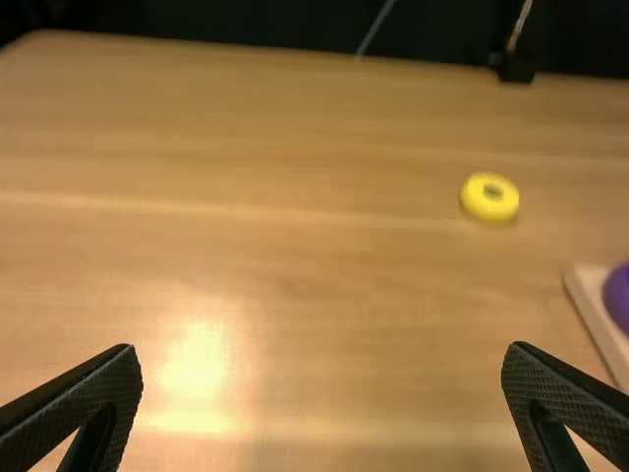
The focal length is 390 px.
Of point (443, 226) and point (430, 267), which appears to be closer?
point (430, 267)

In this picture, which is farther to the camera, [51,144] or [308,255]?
[51,144]

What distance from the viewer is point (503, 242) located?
30.7 centimetres

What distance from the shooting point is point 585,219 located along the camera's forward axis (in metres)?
0.336

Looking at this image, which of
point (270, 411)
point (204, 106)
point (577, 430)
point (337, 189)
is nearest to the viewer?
point (577, 430)

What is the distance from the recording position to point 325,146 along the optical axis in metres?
0.387

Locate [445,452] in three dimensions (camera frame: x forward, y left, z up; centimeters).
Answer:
(19.3, -6.5, -11.1)

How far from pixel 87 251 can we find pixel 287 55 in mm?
407

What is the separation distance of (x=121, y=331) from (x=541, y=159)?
41.6cm

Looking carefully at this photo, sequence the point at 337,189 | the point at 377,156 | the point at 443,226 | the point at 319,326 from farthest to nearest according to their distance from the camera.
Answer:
the point at 377,156 > the point at 337,189 > the point at 443,226 > the point at 319,326

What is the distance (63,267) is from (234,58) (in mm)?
384

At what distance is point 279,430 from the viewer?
7.68 inches

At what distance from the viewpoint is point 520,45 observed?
0.555 m

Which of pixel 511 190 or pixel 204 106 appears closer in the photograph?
pixel 511 190

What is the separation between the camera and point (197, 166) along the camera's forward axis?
1.138 ft

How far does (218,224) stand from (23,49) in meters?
0.434

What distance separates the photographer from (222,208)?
31.0 centimetres

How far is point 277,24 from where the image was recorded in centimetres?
58.0

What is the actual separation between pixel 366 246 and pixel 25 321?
22.6 centimetres

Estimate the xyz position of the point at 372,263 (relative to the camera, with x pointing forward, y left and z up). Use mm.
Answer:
(281, -40, -21)

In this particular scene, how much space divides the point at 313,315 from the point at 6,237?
8.93 inches

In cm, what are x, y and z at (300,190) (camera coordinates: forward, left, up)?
(33.5, 1.5, 3.8)

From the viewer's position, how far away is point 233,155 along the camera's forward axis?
0.364 meters
